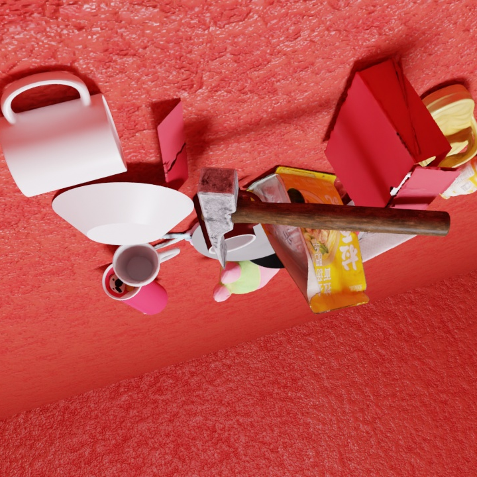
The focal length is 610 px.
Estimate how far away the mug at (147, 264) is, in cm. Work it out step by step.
Edge pixels: (114, 254), (178, 254)
True size across the line of sight ≈ 10.7 cm
Size in pixels = 178 - 114 = 64 px
Distance from the camera = focal length · true size / size in pixels = 610 · 10.7 / 64 = 102.0 cm
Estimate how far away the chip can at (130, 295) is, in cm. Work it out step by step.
Edge pixels: (101, 279), (167, 304)
True size across the line of sight ≈ 13.3 cm
Size in pixels = √((167 - 101)² + (304 - 279)²) = 71 px
Distance from the camera = focal length · true size / size in pixels = 610 · 13.3 / 71 = 114.3 cm
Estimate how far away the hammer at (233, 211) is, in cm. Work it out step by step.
Edge pixels: (198, 183), (446, 234)
True size across the line of sight ≈ 32.1 cm
Size in pixels = √((446 - 198)² + (234 - 183)²) = 253 px
Distance from the camera = focal length · true size / size in pixels = 610 · 32.1 / 253 = 77.4 cm
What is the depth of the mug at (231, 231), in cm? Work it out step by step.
Edge pixels: (192, 200), (260, 200)
True size across the line of sight ≈ 10.0 cm
Size in pixels = 260 - 192 = 68 px
Distance from the camera = focal length · true size / size in pixels = 610 · 10.0 / 68 = 89.7 cm
